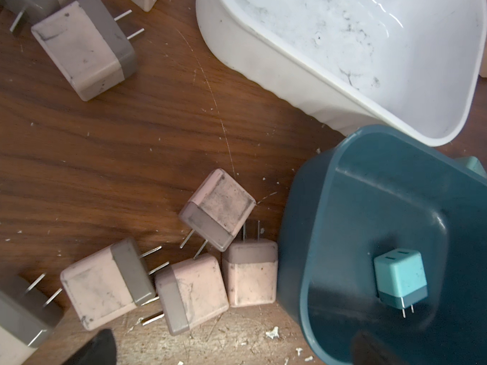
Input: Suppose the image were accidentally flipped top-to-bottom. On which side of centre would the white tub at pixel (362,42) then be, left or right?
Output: right
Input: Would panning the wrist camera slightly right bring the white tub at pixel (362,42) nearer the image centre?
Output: yes
